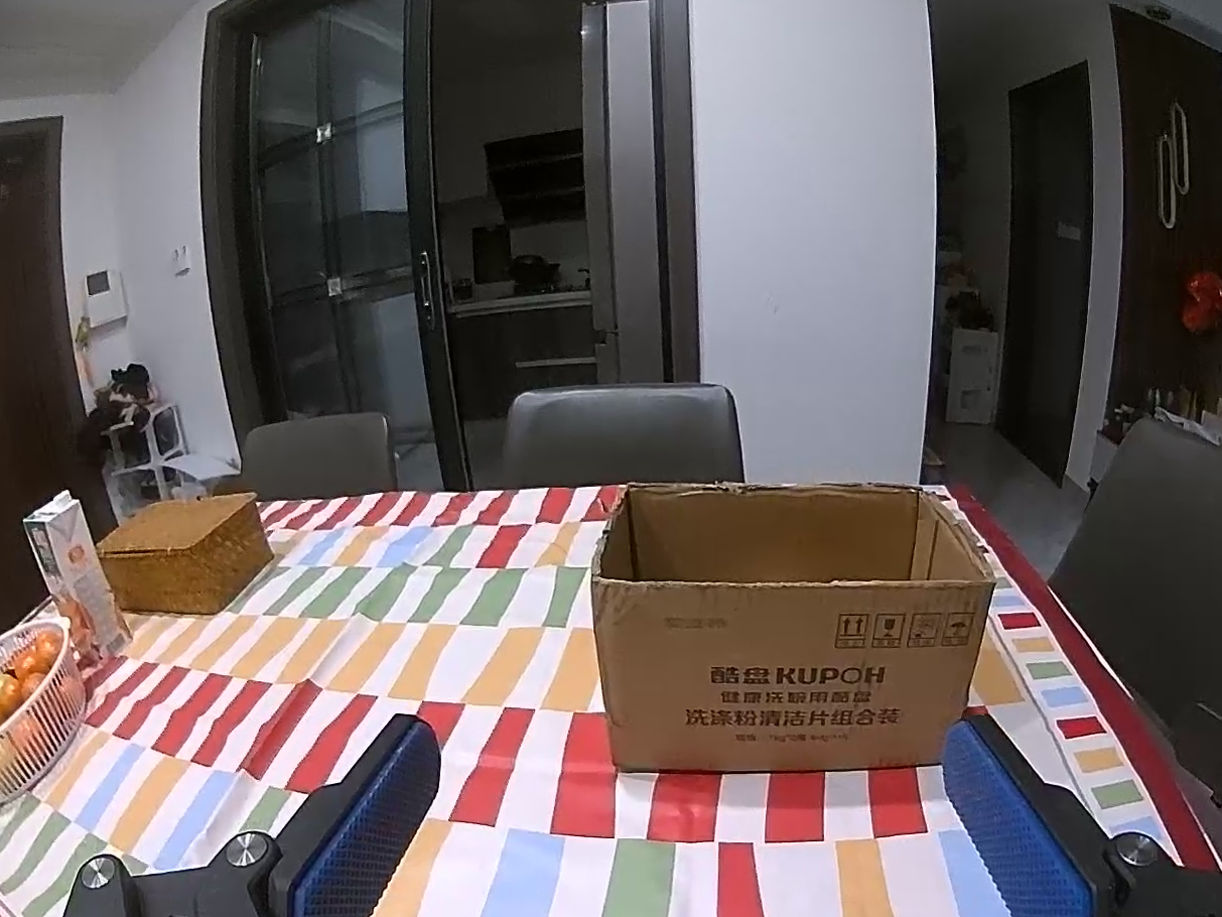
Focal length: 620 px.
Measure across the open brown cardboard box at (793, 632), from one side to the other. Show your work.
Actual size ≈ 20.7 cm
Opposite edges: (793, 486), (793, 772)
Size in the image = 772 - 486 = 286 px
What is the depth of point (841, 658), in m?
0.347
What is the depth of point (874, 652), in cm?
34.4
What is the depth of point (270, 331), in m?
1.614
